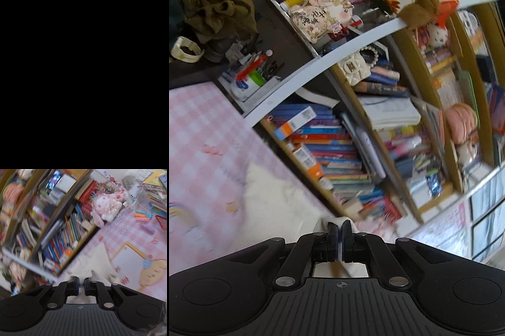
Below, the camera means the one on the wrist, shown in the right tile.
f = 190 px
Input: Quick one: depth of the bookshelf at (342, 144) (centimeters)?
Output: About 74.2 centimeters.
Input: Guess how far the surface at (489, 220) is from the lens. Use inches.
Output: I'd estimate 67.0 inches.
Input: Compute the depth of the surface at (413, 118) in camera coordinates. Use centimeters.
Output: 64.6 centimeters.
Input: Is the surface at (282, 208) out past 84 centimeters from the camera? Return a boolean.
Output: False
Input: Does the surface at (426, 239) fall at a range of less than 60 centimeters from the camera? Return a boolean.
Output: False
